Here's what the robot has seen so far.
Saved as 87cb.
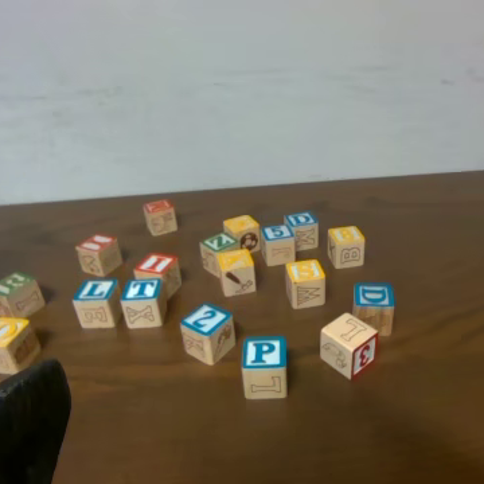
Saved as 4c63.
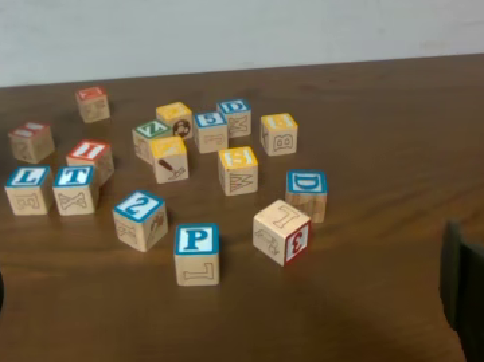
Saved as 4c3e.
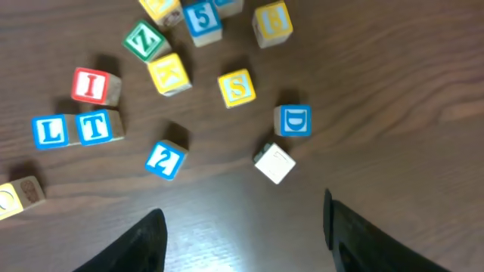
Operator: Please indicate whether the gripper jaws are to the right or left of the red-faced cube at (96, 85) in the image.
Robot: right
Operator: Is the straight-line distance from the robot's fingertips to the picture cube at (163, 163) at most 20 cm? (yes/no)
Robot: yes
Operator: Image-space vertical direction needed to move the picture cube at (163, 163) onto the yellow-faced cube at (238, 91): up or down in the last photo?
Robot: up
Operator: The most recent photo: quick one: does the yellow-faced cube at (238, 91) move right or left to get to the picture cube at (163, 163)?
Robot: left
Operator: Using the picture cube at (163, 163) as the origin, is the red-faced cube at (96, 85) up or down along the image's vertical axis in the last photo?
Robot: up
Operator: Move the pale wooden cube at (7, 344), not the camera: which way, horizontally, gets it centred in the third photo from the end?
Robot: right
